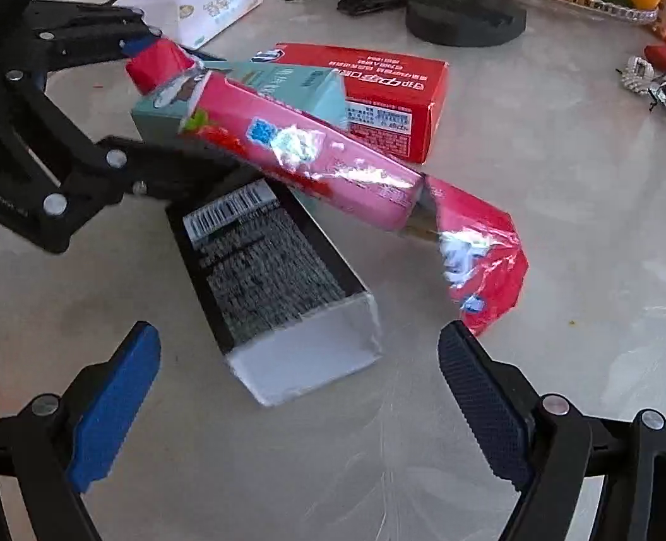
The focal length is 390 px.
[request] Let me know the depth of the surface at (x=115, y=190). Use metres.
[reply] 0.098
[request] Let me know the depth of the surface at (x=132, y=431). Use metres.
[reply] 0.119
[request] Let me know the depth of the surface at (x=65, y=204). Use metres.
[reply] 0.085
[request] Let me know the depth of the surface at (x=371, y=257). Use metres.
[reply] 0.154
